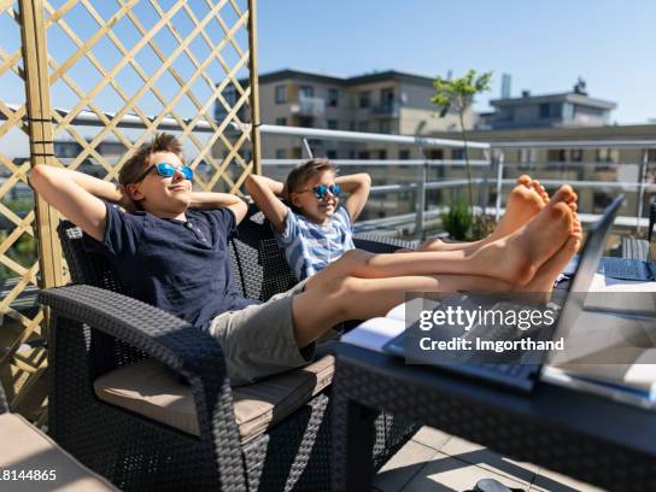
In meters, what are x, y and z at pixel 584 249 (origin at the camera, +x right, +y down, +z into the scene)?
(0.35, 0.00, 0.64)

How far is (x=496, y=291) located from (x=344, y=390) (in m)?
0.58

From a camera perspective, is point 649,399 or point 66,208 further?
point 66,208

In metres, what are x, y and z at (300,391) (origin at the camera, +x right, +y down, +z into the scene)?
(-0.07, 0.40, 1.32)

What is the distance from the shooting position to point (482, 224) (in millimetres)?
4378

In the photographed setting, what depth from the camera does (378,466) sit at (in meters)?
1.46

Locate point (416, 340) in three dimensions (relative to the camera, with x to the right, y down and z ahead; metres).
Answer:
(0.15, 0.16, 0.81)

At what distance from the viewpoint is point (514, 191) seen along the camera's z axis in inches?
51.4

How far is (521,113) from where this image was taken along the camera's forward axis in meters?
33.6

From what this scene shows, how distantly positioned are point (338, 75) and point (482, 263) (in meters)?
33.4

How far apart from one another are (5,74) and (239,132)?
112 centimetres

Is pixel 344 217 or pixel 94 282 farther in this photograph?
pixel 344 217

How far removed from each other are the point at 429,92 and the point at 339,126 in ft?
22.6

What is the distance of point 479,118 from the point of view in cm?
3848

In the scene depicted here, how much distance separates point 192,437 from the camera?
1171 mm

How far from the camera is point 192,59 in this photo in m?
2.38

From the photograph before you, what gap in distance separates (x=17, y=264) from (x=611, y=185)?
187 inches

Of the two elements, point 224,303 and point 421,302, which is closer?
point 421,302

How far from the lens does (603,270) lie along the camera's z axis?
1600mm

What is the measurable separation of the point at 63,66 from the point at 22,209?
57 centimetres

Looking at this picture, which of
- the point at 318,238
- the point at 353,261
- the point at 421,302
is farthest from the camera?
the point at 318,238

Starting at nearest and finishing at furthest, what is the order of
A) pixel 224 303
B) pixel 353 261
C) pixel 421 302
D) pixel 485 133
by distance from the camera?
1. pixel 421 302
2. pixel 353 261
3. pixel 224 303
4. pixel 485 133

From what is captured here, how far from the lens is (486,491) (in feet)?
4.69
